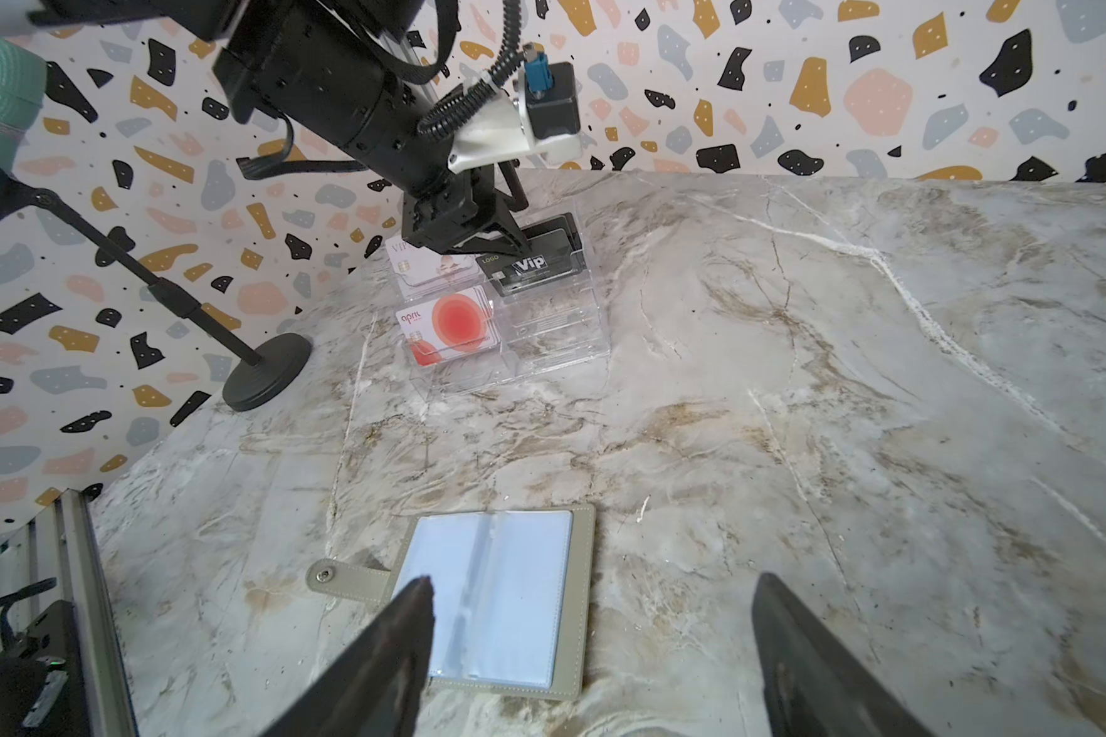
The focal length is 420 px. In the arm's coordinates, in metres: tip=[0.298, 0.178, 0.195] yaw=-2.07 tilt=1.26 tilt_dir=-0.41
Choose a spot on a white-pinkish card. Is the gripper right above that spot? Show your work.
White-pinkish card: pixel (445, 325)
Where the gripper would land: (695, 719)
Error right in the picture ≈ -0.187 m
Error up in the picture ≈ 0.278 m
Picture right, in the arm's axes = (cos(yaw), sin(yaw)) = (cos(-2.07), sin(-2.07)) = (-0.479, -0.878)
Picture up, in the arm's axes = (-sin(yaw), cos(yaw)) = (0.878, -0.479)
Move = error right × picture right + error up × picture up = -0.187 × (-0.479, -0.878) + 0.278 × (0.878, -0.479) = (0.334, 0.031) m
New position = tip + move = (0.298, 0.178) + (0.334, 0.031) = (0.632, 0.209) m
Distance to move = √(0.334² + 0.031²) = 0.335 m
Lined up (within 0.02 m)? 0.335 ≥ 0.02, so no
